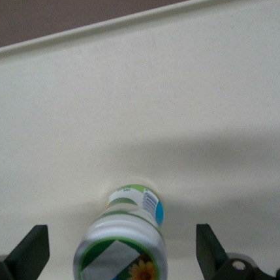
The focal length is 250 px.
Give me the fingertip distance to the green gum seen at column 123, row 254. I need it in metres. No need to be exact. 0.02 metres.
